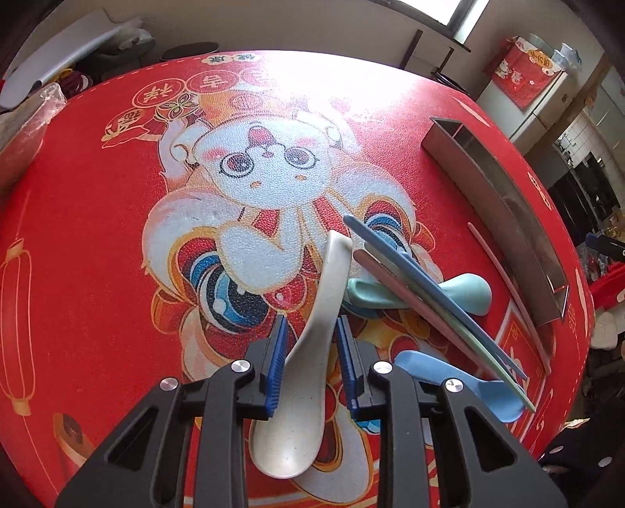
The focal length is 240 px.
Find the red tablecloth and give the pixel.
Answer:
(90, 235)

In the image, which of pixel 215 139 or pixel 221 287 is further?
pixel 215 139

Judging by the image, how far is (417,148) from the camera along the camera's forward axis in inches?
9.67

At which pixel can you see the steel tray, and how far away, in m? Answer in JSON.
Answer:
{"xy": [496, 203], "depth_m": 0.193}

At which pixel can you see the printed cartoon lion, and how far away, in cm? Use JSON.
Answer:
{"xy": [258, 168], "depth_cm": 17.4}

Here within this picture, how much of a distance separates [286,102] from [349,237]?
178mm

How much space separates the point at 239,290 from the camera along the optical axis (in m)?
0.133

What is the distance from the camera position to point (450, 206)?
0.214 m

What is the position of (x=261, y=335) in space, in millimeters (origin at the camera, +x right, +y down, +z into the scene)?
(-27, 41, 126)

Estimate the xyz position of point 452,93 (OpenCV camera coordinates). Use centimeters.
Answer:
(40.1, -46.8, 46.6)

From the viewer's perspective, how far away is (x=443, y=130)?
0.210m

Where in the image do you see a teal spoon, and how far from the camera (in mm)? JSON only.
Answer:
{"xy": [465, 291], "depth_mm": 151}

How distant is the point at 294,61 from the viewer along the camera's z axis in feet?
0.970

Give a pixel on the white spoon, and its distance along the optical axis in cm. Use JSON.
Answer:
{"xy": [309, 360], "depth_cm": 10.7}

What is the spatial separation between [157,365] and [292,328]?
8.2cm

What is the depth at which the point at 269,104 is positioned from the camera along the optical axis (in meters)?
0.218

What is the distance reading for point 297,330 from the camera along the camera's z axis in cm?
13.2

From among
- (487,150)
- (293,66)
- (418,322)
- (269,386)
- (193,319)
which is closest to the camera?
(269,386)

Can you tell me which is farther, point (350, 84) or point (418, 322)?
point (350, 84)

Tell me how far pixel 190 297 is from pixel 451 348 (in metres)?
0.180

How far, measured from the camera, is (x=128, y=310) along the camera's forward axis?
0.111m

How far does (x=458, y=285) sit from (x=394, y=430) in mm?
140

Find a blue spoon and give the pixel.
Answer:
(500, 398)
